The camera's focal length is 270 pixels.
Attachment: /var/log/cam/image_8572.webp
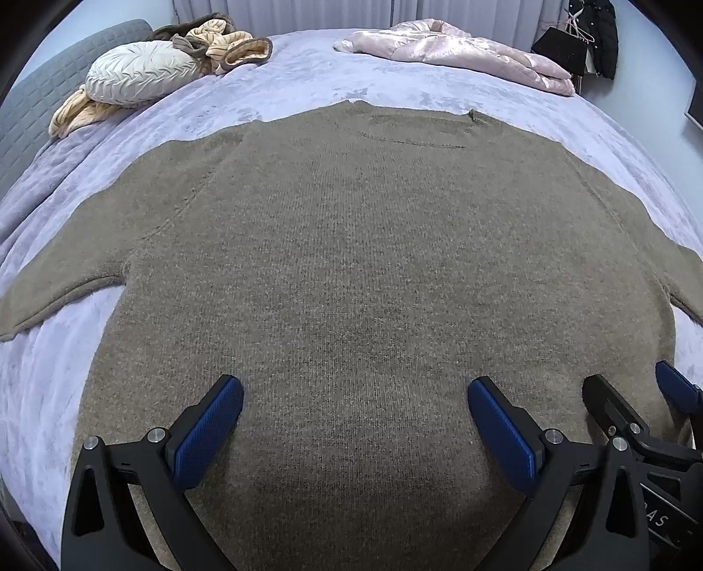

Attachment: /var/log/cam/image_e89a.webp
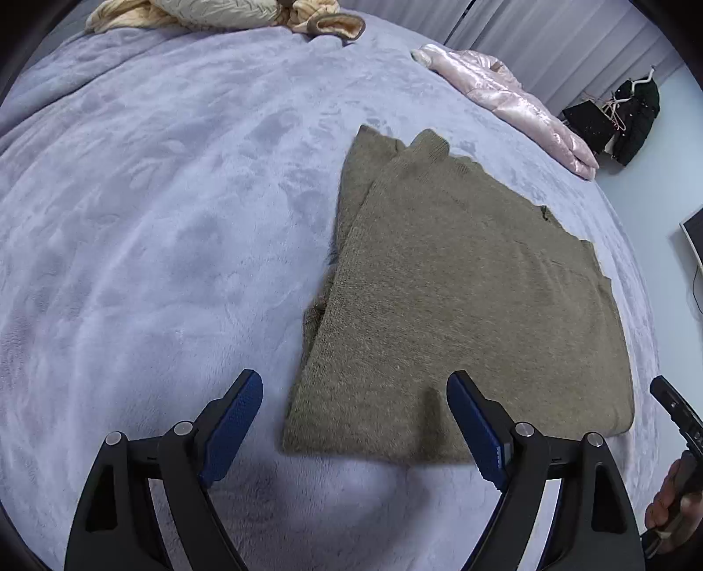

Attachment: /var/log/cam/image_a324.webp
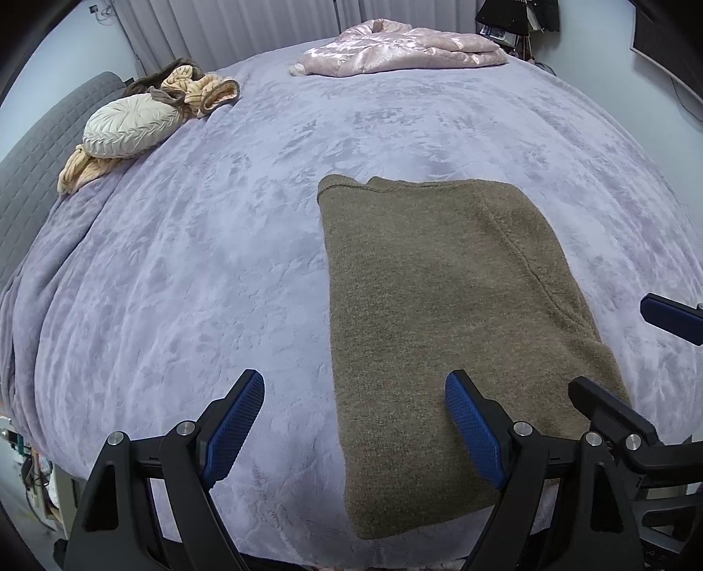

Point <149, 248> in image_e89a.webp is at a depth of 0.116 meters.
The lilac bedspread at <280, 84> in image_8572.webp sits 0.291 meters from the camera.
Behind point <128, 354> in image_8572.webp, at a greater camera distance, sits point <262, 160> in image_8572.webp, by 0.074 meters.
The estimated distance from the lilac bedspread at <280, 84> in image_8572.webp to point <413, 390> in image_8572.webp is 0.418 meters.
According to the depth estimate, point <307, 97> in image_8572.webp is 0.251 meters from the camera.
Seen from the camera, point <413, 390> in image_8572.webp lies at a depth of 0.094 meters.
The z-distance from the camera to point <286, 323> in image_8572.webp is 0.111 meters.
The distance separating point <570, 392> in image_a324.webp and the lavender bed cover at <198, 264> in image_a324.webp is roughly 0.344 meters.
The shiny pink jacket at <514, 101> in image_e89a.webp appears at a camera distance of 0.426 meters.
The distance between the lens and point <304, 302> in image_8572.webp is 0.116 meters.
